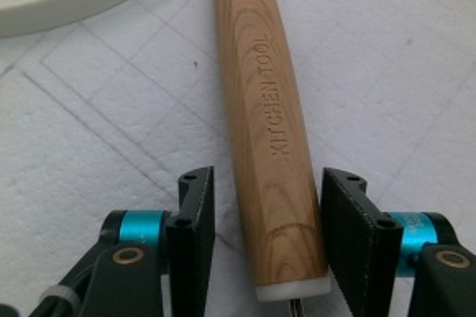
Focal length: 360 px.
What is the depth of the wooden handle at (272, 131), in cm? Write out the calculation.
Actual size ≈ 2.1 cm
Opposite edges: (230, 137), (304, 127)
Size in pixels = √((304 - 230)² + (137 - 127)²) = 75 px
Depth = focal length × actual size / size in pixels = 360 × 2.1 / 75 = 10.1 cm
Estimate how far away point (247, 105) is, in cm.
10.3
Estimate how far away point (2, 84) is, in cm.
12.4
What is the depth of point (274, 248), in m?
0.092
